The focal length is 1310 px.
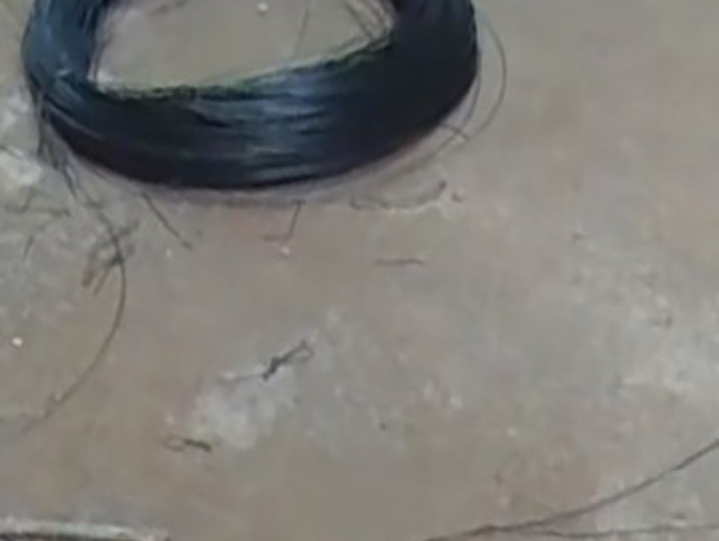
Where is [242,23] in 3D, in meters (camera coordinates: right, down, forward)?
(-0.083, -0.175, 0.919)

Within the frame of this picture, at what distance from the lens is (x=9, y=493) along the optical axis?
652 mm

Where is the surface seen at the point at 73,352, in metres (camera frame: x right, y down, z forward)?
(-0.157, 0.045, 0.719)

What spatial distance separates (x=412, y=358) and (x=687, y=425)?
145mm

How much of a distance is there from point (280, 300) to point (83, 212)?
0.14 meters

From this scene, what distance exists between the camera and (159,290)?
0.75 meters

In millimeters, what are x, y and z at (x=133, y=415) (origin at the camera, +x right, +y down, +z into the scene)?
(-119, 76, 688)

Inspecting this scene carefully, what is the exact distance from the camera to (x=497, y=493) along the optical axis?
0.65m

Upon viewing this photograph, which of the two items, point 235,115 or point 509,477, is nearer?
point 509,477

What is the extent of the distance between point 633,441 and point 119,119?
350mm

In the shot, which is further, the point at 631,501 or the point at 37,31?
the point at 37,31

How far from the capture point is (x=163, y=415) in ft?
2.27

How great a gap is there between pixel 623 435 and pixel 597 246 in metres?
0.13

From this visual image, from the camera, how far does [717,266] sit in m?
0.76

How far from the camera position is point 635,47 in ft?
3.13

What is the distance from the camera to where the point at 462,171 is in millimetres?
812

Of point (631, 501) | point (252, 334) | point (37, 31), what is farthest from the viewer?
point (37, 31)

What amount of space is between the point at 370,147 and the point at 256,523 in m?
0.26

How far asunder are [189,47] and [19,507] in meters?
0.38

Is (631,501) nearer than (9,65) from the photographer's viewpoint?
Yes

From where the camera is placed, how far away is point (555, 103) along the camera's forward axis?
2.770 ft

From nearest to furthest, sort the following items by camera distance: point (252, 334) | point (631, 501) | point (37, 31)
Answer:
point (631, 501) < point (252, 334) < point (37, 31)

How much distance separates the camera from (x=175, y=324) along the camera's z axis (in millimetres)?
739
